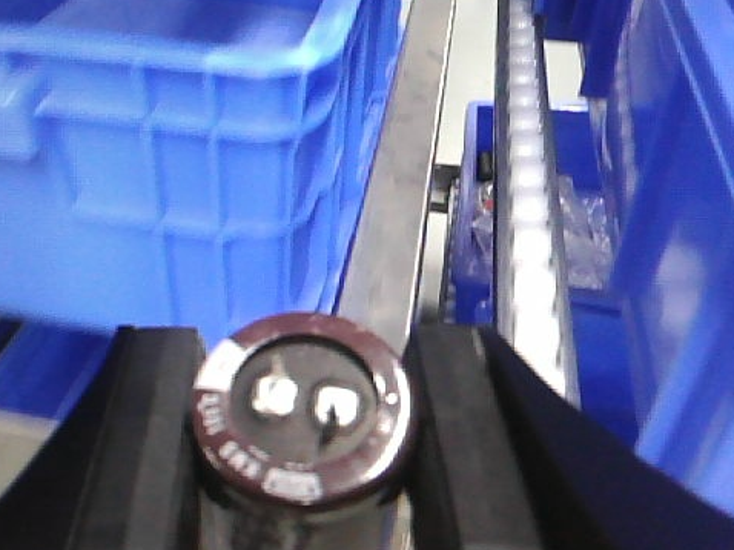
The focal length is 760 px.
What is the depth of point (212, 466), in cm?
8.6
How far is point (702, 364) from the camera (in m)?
0.273
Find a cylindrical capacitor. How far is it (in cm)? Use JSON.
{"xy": [300, 412], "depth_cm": 9.3}
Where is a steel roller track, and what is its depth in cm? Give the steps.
Pixel: (521, 185)
Edges: (494, 154), (554, 148)
Apparent size = sqrt((554 - 494)^2 + (154 - 148)^2) = 60 px
Physical size ≈ 4.1 cm
Depth = focal length * physical size / apparent size = 760 * 4.1 / 60 = 51.9 cm
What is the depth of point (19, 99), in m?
0.281
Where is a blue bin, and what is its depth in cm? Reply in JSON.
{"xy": [119, 123], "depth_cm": 29.4}
